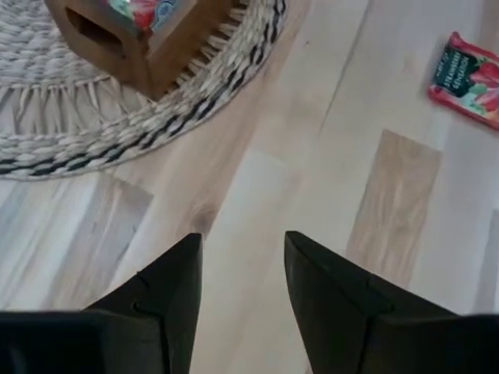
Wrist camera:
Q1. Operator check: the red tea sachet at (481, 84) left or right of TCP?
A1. I'm going with right.

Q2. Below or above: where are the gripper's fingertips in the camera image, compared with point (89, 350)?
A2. In the camera image, the gripper's fingertips are above point (89, 350).

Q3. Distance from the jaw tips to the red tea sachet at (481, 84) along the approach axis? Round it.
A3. 0.18 meters forward.

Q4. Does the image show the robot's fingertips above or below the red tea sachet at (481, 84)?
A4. The robot's fingertips appear below the red tea sachet at (481, 84) in the image.

